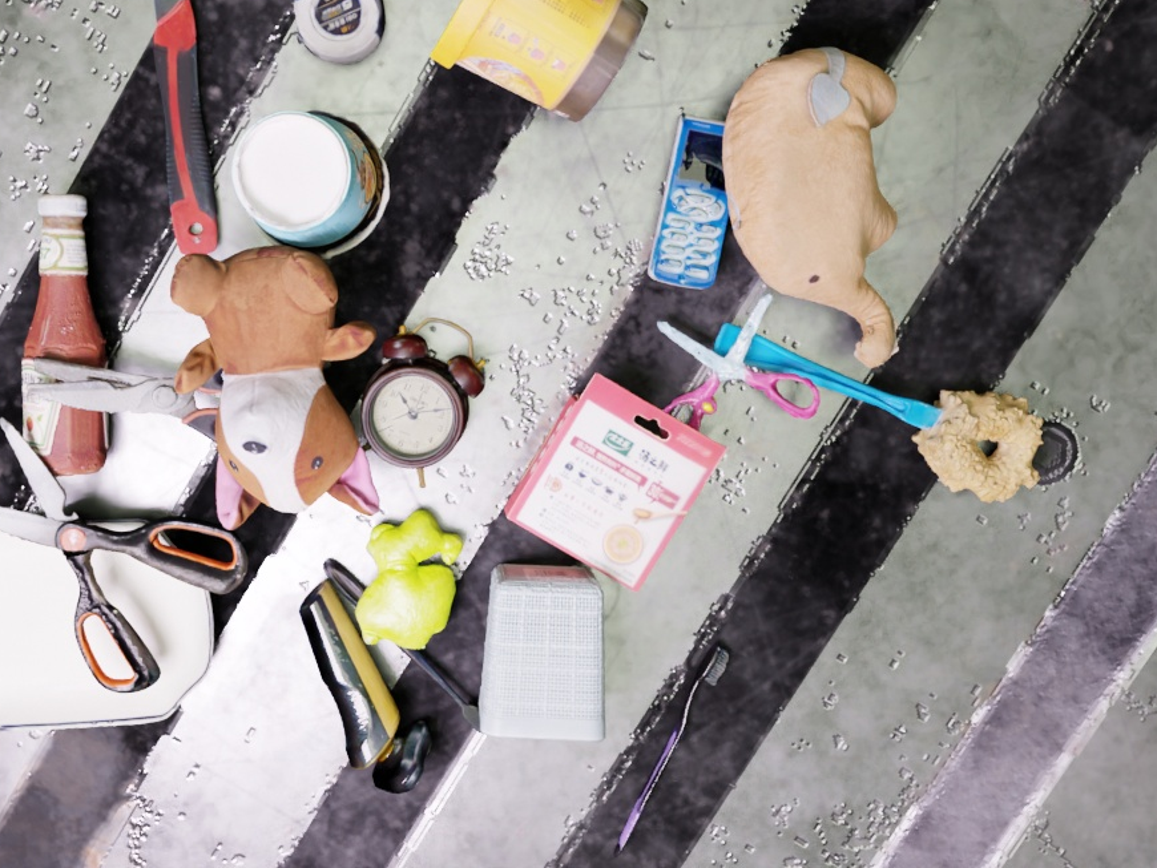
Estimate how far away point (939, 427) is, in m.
0.878
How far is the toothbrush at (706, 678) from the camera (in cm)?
94.3
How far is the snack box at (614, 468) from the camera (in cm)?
90.6
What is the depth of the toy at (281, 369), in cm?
84.8
